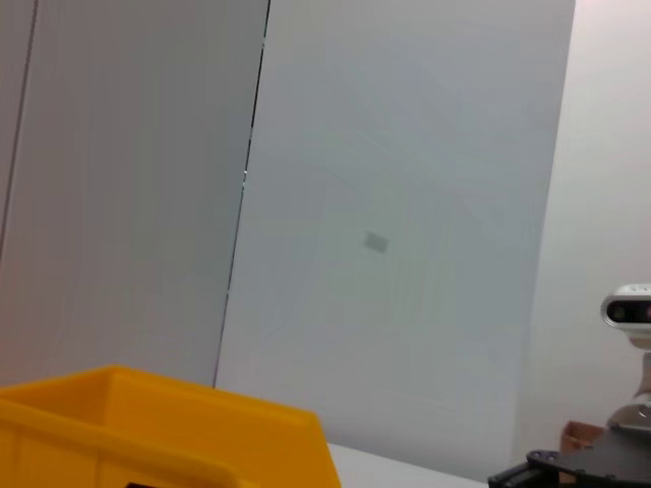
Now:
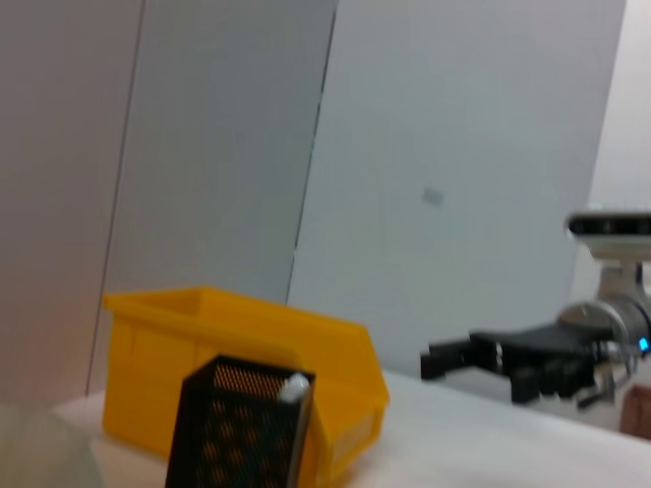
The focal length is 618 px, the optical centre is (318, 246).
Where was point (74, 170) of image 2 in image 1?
out of view
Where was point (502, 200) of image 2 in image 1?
[449, 247]
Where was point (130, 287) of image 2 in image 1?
[20, 371]
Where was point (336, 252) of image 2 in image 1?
[270, 306]
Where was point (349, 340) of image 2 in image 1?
[295, 431]
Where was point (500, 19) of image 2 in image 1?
[440, 56]
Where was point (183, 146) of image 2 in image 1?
[88, 196]
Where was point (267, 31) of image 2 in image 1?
[188, 63]
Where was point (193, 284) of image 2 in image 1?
[103, 357]
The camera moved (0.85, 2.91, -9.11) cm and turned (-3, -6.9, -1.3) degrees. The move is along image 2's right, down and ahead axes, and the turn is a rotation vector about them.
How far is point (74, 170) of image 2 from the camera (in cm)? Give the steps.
Same point in image 1: out of view, so can't triangulate
Depth by eye ≈ 54.8 cm
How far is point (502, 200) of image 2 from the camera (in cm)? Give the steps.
Same point in image 1: (449, 247)
Lens distortion: small
Corrected for the turn = (449, 247) rotated by (3, 6.9, 1.3) degrees = (530, 218)
Parallax in x = 530 - 502 = 28 px
Pixels from centre = 530 - 318 = 212 px
Depth = (focal length * move right - pixels from centre * move ahead) / parallax = (618 * 0.85 - 212 * (-9.11)) / 28 = (525.3 - (-1931.32)) / 28 = 2456.62 / 28 = 87.7 cm
